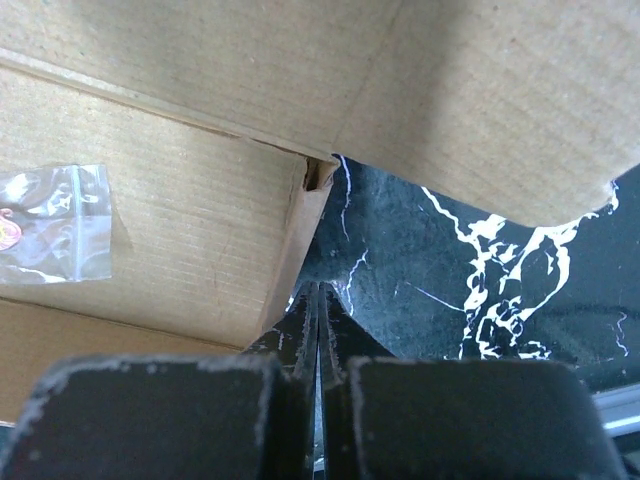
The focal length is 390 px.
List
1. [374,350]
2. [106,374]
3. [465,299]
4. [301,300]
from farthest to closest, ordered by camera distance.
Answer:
[465,299], [301,300], [374,350], [106,374]

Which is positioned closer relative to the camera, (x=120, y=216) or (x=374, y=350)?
(x=374, y=350)

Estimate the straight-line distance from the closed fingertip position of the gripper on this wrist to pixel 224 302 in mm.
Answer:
41

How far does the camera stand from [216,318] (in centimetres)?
16.2

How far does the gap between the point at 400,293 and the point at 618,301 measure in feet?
0.354

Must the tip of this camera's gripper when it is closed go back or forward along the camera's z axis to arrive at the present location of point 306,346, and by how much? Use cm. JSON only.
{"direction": "back", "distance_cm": 6.1}

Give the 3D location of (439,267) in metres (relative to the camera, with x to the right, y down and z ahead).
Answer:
(0.049, 0.010, 0.167)

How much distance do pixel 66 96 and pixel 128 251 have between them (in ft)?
0.186

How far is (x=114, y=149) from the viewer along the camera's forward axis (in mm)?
136

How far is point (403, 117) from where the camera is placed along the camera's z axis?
0.425 ft

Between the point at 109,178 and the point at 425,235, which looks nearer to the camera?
the point at 109,178

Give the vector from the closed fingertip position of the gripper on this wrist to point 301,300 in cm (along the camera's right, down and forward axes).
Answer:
(-0.5, -0.2, -2.7)

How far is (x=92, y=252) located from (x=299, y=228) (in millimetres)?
79

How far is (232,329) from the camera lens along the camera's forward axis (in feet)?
0.540

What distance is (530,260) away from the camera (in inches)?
6.71

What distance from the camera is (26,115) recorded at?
0.130m

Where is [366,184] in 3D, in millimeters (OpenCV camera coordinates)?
(16, -23, 151)

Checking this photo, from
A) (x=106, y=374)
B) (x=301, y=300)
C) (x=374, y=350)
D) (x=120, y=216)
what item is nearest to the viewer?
(x=106, y=374)

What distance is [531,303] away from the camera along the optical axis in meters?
0.179

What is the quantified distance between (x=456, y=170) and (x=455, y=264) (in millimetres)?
47

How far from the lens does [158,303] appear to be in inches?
6.20

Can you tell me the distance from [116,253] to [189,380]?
0.133m

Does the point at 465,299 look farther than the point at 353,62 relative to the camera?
Yes

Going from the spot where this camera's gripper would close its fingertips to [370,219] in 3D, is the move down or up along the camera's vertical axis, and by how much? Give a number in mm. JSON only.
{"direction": "up", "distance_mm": 29}

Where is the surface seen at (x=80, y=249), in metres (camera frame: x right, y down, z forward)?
(-0.091, 0.002, 0.145)

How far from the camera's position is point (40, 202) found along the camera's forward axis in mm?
139

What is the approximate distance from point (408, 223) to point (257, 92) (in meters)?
0.076
